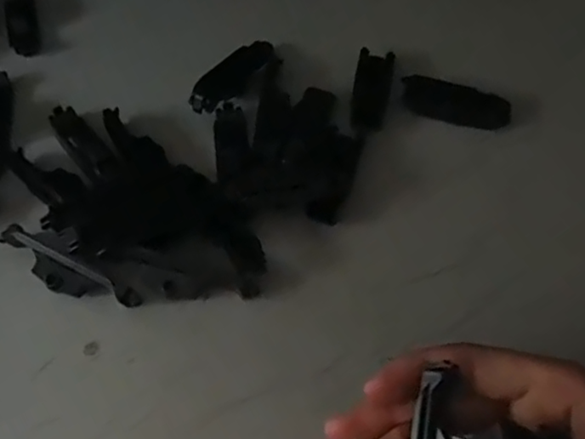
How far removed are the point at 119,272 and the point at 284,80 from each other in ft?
0.517

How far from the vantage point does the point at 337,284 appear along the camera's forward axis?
12.70 inches

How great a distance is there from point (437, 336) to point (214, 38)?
0.778ft

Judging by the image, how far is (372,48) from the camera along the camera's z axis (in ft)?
1.329

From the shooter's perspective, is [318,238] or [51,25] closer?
[318,238]

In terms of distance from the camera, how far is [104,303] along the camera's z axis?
312 mm

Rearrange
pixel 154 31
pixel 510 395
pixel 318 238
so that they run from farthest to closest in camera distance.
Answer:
pixel 154 31, pixel 318 238, pixel 510 395

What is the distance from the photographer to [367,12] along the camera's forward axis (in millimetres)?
425

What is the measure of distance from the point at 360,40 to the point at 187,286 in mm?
205

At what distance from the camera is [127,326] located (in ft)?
1.011

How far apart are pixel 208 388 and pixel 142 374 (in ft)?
0.108

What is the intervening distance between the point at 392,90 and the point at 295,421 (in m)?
0.208

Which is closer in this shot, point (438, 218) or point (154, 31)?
point (438, 218)

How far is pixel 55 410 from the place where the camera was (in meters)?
0.292

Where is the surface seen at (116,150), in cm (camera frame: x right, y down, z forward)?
(-10.1, -4.0, 35.2)

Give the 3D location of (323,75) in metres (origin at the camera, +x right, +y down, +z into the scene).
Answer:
(0.020, -0.091, 0.390)

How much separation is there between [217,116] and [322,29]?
0.344 feet

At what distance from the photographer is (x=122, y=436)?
286 mm

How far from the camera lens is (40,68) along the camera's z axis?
387 mm

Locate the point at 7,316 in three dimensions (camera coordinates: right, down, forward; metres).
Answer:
(-0.144, 0.049, 0.310)

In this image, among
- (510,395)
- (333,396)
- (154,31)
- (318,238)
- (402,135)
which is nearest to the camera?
(510,395)

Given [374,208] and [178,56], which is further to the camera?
[178,56]

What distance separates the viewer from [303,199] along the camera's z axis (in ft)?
1.109
